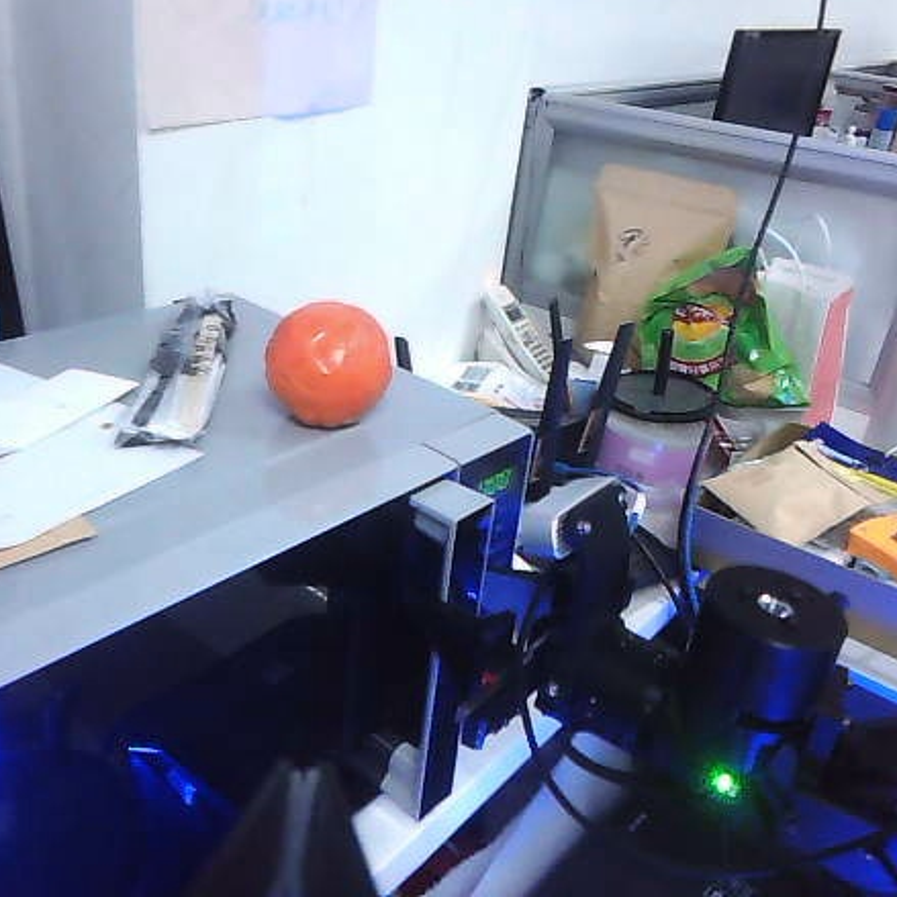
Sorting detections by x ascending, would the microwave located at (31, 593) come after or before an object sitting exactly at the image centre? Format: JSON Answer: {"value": "before"}
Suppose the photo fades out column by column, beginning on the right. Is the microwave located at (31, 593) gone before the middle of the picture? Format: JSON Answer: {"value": "no"}
